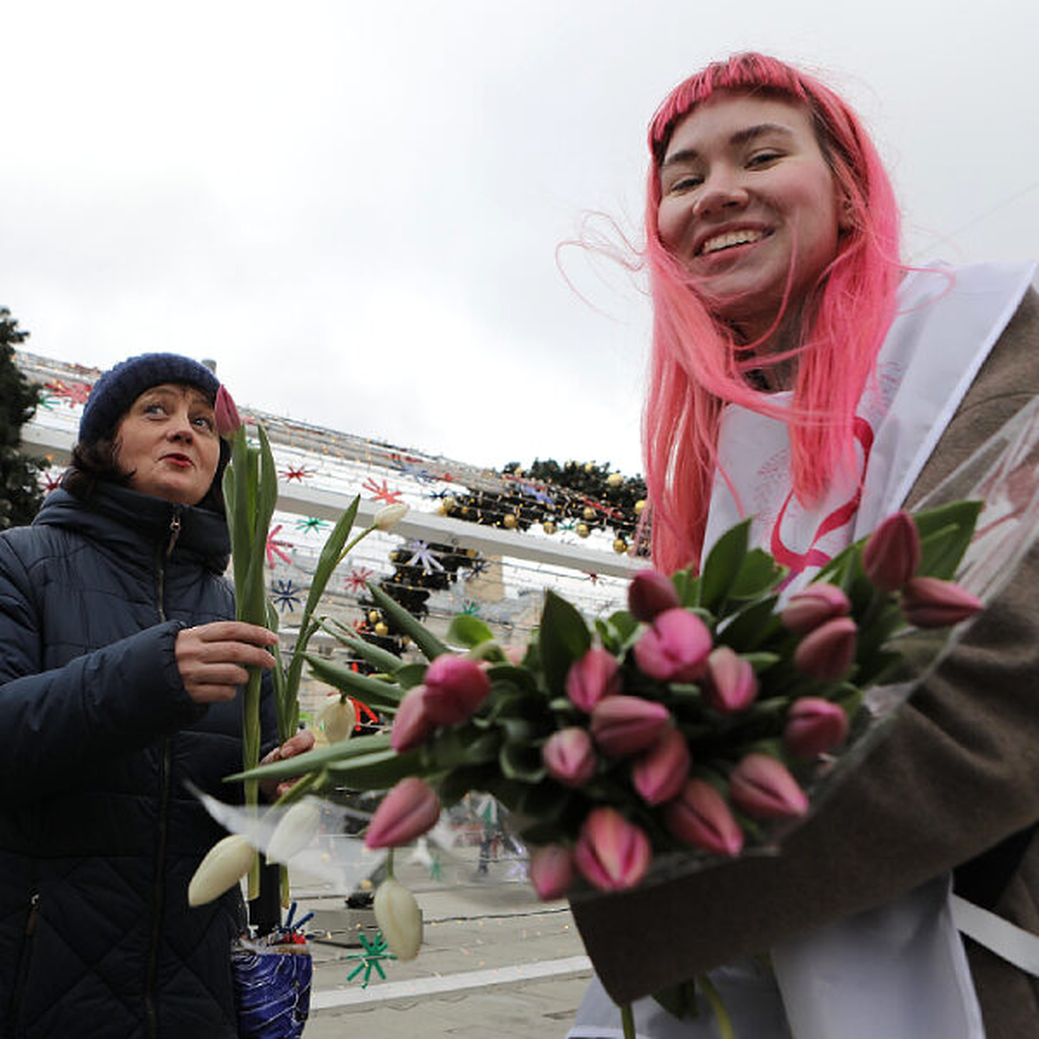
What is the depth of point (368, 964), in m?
2.618
